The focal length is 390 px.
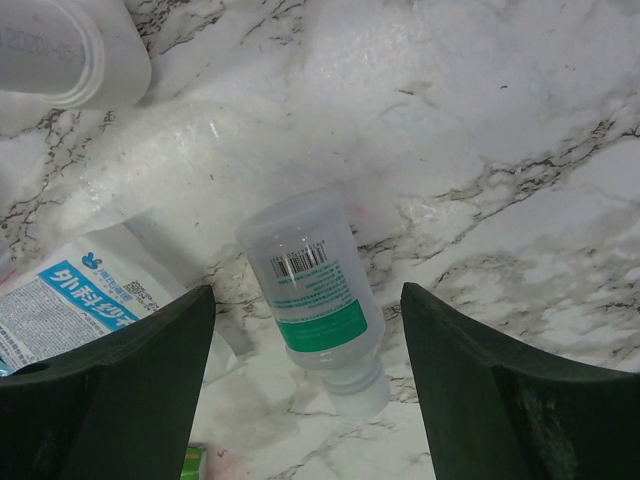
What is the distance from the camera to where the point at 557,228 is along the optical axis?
0.614 ft

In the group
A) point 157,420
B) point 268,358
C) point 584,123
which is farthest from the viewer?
point 268,358

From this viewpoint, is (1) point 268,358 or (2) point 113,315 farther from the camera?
(1) point 268,358

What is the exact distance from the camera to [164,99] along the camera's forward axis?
0.553ft

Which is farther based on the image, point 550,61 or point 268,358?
point 268,358

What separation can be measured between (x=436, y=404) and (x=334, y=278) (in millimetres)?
59

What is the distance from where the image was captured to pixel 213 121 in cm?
17.2

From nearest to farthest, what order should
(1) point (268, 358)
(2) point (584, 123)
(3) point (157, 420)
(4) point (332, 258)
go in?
(3) point (157, 420)
(4) point (332, 258)
(2) point (584, 123)
(1) point (268, 358)

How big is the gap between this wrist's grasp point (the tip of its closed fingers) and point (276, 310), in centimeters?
1.7

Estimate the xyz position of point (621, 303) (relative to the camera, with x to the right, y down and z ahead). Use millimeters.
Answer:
(154, 32, 199)

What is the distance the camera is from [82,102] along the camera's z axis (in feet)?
0.408

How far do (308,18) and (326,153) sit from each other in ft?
0.180

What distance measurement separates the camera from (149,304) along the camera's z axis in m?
0.176

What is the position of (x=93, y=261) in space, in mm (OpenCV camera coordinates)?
(-98, 8, 166)

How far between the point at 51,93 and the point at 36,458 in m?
0.105

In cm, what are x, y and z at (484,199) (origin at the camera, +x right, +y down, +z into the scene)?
(7.5, -2.0, 18.3)

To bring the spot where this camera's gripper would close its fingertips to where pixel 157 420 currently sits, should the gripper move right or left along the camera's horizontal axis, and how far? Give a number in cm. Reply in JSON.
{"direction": "left", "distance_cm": 3.5}

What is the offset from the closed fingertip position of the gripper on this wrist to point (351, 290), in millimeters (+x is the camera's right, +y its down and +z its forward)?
(17, -1, 4)

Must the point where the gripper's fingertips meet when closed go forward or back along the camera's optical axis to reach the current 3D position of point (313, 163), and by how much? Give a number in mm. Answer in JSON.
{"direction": "forward", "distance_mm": 28}

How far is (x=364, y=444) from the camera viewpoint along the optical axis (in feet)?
0.742

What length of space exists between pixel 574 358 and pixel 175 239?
0.217 meters

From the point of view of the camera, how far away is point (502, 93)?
0.168 m

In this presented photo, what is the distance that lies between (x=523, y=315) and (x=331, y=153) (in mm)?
129

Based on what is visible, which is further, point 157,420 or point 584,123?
point 584,123

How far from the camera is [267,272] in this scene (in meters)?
0.150

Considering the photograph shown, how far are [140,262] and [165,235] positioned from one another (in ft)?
0.065

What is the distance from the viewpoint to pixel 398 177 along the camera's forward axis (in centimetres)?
17.9
